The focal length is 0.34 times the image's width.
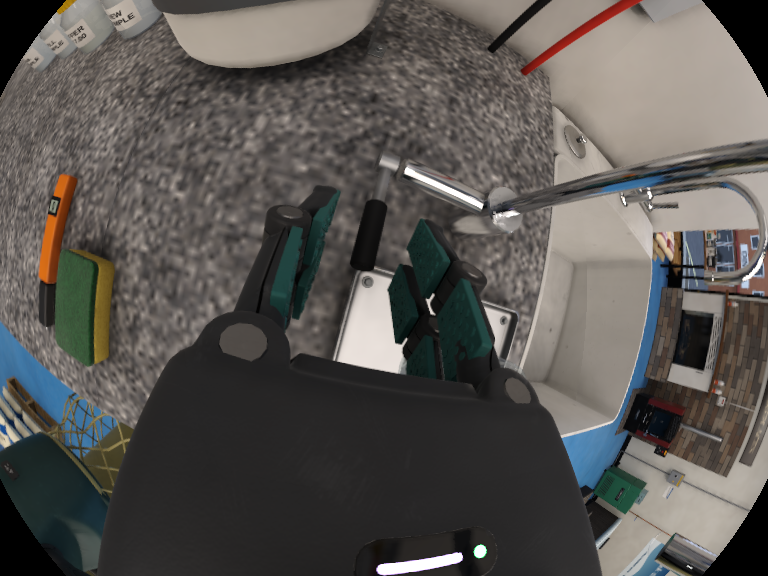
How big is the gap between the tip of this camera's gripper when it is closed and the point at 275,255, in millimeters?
71

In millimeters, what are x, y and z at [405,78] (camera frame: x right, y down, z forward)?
(22, -212, 201)

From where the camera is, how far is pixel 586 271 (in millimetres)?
699

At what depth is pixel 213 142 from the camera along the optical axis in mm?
161

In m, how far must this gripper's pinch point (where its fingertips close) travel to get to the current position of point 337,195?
0.034

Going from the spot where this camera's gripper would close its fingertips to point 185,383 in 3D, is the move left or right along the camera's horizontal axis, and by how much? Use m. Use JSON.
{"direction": "left", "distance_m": 0.017}

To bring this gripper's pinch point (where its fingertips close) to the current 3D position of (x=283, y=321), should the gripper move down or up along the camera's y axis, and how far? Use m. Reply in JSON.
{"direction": "down", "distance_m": 0.022}

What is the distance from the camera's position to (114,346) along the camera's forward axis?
143 millimetres

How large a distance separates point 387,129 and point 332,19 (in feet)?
0.366

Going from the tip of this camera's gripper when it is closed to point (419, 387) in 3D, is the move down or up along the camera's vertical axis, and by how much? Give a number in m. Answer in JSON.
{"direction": "down", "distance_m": 0.033}

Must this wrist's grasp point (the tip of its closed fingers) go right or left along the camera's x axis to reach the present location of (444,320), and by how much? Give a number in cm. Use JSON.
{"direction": "right", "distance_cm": 3.1}

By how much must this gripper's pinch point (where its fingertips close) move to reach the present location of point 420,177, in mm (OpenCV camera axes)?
(33, -57, 28)

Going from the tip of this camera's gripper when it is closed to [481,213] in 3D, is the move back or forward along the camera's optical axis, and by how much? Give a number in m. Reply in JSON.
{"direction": "forward", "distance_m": 0.044}

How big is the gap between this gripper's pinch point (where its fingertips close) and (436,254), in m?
0.039

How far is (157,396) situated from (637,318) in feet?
2.938

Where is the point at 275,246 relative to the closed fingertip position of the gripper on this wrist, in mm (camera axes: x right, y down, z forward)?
(-20, 3, -63)

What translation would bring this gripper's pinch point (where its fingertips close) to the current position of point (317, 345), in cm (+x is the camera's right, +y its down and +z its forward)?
(-4.4, 6.0, 6.9)

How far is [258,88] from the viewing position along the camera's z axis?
0.166m

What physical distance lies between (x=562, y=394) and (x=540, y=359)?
0.477 ft

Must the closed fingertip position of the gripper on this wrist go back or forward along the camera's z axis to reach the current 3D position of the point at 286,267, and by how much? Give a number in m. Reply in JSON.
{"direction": "back", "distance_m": 0.070}
